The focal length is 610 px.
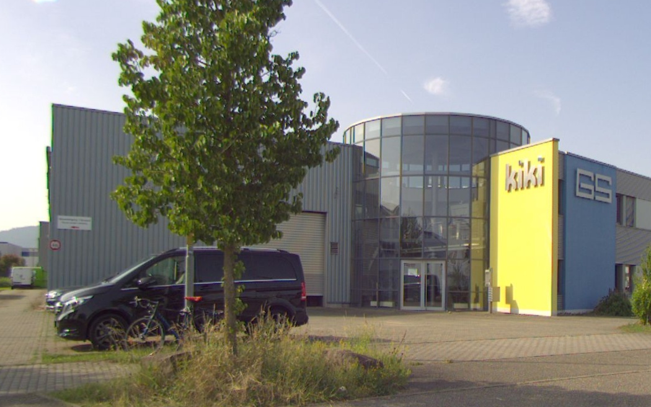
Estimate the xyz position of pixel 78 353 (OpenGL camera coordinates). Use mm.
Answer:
(-3985, -2367, -10347)

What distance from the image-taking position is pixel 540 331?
13796 mm

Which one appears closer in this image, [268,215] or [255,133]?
[255,133]

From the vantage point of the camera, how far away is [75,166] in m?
26.3

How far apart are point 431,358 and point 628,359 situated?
3369 millimetres

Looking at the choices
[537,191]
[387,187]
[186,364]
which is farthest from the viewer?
[387,187]

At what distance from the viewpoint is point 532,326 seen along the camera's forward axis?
15.7 m

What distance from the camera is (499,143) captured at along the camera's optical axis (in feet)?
108

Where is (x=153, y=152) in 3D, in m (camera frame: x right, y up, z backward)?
(-2.16, 0.60, -8.23)

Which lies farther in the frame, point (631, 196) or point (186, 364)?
point (631, 196)

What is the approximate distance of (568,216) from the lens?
2582cm

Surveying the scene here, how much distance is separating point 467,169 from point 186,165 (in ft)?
74.9

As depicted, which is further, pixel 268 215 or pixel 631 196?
pixel 631 196

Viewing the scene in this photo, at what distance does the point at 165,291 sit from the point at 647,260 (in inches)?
535

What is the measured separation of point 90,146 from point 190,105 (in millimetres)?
20304

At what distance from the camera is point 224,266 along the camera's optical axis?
7635mm

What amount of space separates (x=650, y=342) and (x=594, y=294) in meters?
16.1

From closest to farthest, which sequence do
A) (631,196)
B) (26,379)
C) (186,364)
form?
(186,364), (26,379), (631,196)

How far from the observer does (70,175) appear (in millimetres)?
26178

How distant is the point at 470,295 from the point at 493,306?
2782 mm

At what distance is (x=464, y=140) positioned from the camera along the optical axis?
1295 inches

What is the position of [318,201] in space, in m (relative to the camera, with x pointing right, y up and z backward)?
(-0.28, 0.08, -30.19)

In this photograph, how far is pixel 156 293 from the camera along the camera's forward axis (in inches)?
474
